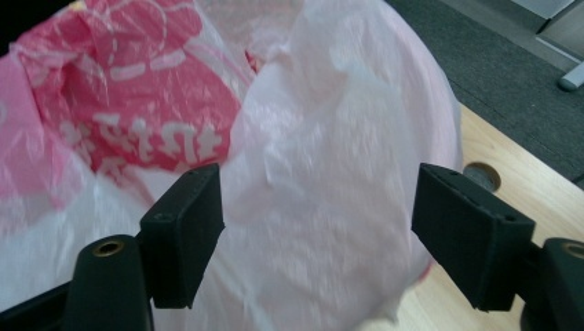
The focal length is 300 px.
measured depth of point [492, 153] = 43.0 cm
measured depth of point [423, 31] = 145.4 cm
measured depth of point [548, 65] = 131.9 cm
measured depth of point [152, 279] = 6.9 cm
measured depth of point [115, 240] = 6.7 cm
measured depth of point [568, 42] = 137.6 cm
